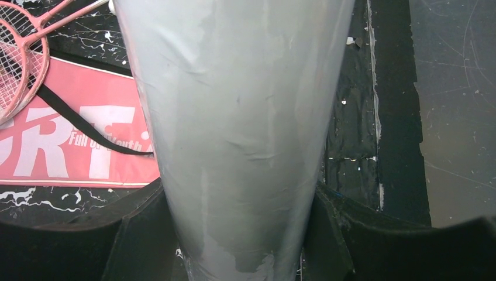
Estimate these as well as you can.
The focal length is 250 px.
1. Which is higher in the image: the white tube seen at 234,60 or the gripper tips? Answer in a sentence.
The white tube seen at 234,60 is higher in the image.
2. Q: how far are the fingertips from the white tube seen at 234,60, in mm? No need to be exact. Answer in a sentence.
Right now, the white tube seen at 234,60 is 99 mm from the gripper tips.
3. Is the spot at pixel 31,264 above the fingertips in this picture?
No.
